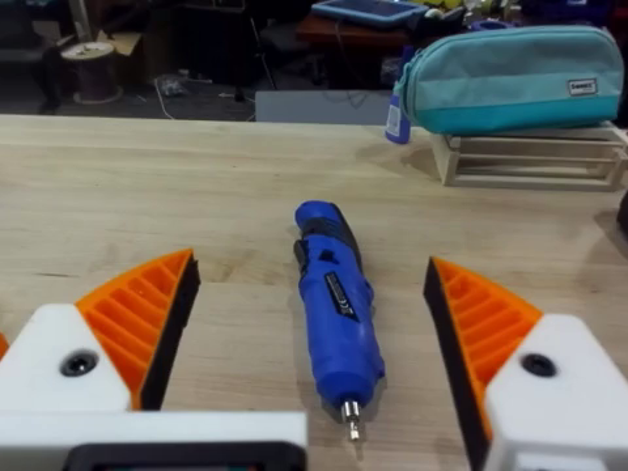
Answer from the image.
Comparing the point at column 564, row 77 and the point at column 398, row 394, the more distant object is the point at column 564, row 77.
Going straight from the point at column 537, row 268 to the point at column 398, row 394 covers 193 mm.
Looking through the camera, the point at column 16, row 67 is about 1884 mm away.
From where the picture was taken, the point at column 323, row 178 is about 548 mm away.
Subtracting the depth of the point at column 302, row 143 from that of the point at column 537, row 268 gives -180 mm.
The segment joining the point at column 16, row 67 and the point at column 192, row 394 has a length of 2077 mm.
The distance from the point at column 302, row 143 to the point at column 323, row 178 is 89 mm.
